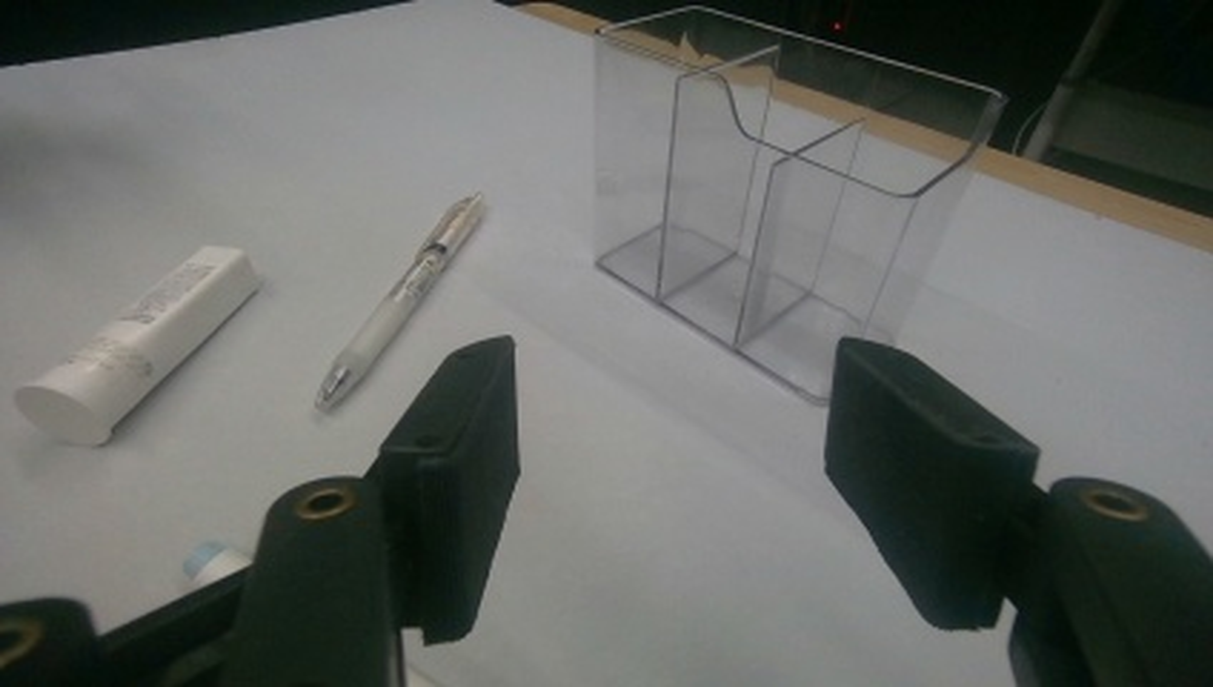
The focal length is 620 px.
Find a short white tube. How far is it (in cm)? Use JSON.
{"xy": [81, 396], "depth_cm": 18.9}
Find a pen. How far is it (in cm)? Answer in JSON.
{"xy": [356, 359], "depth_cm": 22.8}
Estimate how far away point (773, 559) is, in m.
0.182
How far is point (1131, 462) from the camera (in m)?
0.214
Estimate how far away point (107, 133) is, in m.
0.374
